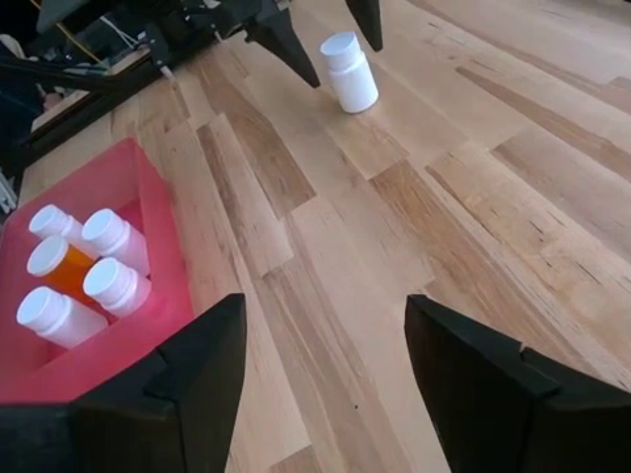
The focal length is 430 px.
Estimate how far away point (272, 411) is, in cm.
29.6
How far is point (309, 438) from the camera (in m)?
0.275
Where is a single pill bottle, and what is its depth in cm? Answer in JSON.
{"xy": [349, 71], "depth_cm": 40.4}
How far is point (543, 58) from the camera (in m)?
0.375
